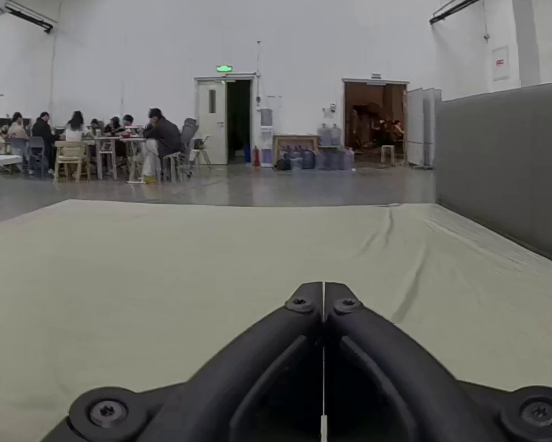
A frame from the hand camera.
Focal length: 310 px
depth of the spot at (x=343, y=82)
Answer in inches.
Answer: 263.6 inches
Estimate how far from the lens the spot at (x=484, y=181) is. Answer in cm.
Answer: 98.0 centimeters
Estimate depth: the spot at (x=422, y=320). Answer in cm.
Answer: 56.5 centimeters
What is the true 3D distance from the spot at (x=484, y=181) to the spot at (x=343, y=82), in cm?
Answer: 656.6 centimeters
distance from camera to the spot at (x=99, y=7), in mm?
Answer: 6183 millimeters
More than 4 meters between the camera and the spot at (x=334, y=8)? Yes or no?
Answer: yes
